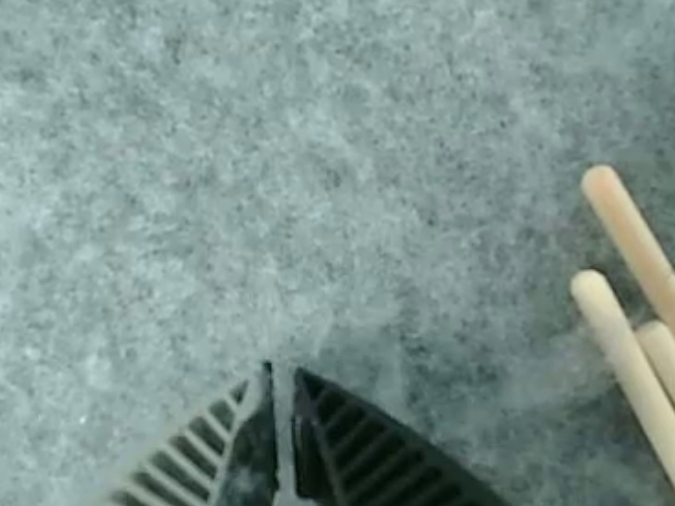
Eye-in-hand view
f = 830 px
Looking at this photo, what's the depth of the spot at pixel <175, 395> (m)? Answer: 0.134 metres
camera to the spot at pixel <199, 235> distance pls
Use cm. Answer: 13.4 centimetres
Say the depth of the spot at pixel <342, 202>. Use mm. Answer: 135 millimetres
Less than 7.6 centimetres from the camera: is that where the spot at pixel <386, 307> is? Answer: no
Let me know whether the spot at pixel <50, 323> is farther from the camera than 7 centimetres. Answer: yes
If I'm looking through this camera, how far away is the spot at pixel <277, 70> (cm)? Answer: 13.4 centimetres
